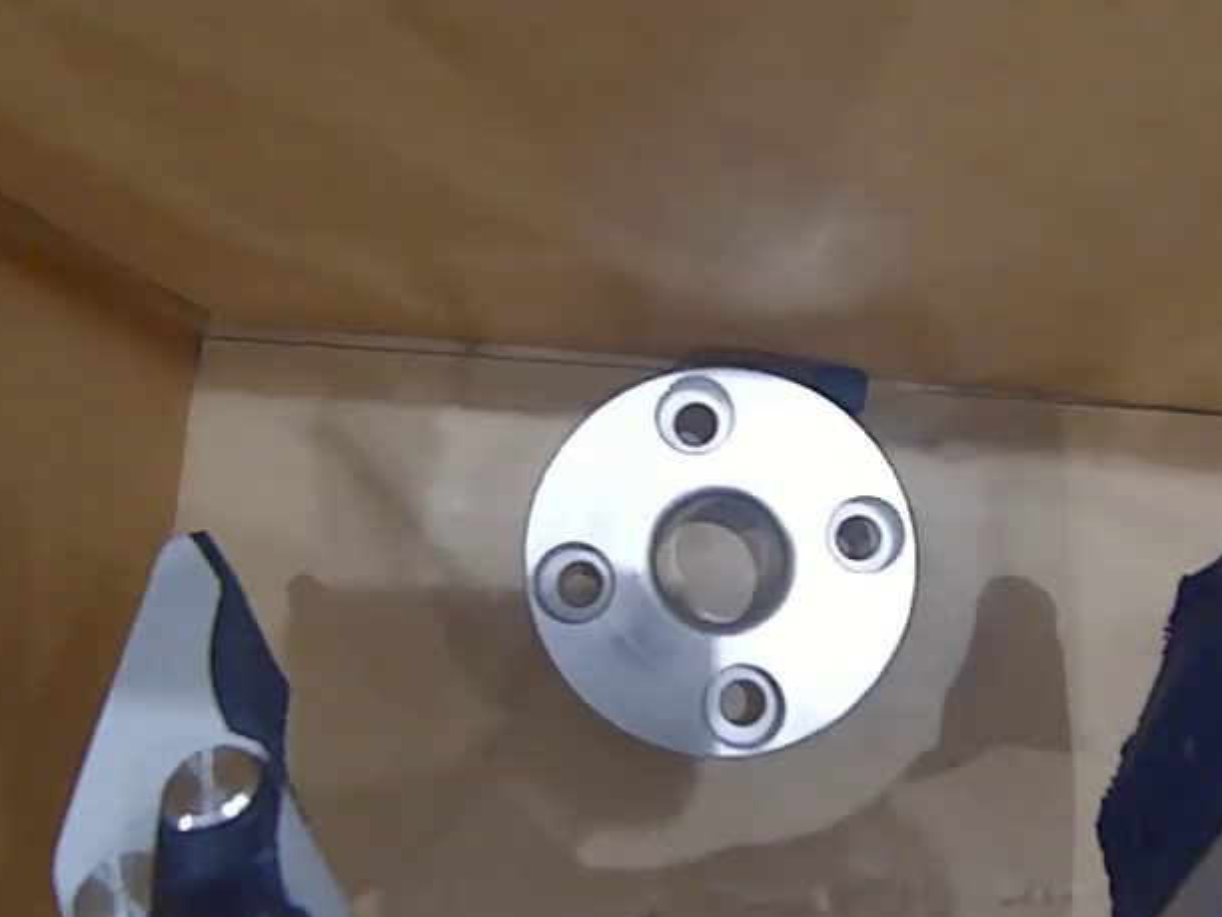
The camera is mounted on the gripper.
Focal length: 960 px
- Give your best guess for how wide the round steel flange is.
- 57 mm, roughly.
- Along the viewing direction, how far away is the round steel flange?
- It's 158 mm away.
